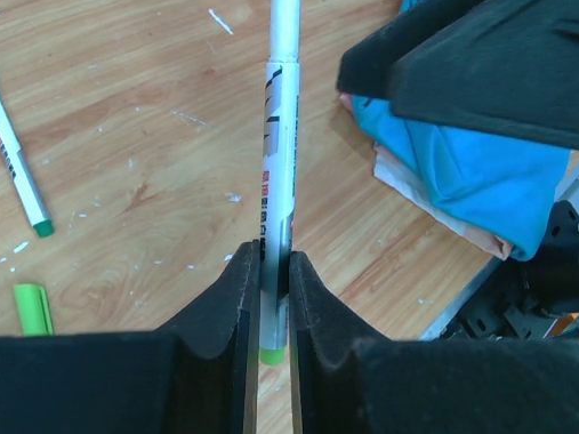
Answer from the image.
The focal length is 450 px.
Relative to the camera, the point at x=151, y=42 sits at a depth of 317 millimeters.
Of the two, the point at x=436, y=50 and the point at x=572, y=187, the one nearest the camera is the point at x=436, y=50.
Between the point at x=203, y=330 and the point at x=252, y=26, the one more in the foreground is the point at x=203, y=330.
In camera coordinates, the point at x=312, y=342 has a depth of 74 millimeters.
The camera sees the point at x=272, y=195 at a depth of 135 millimeters.
